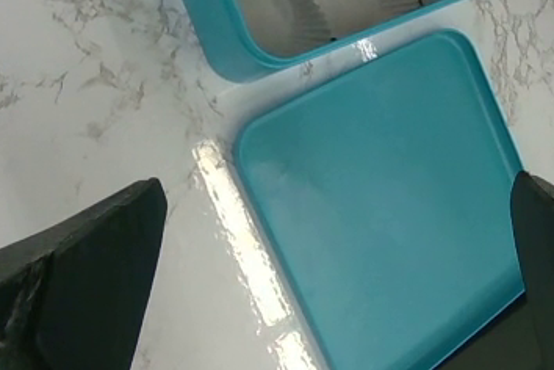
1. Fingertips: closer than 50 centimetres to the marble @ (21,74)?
Yes
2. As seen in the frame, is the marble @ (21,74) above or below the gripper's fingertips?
Above
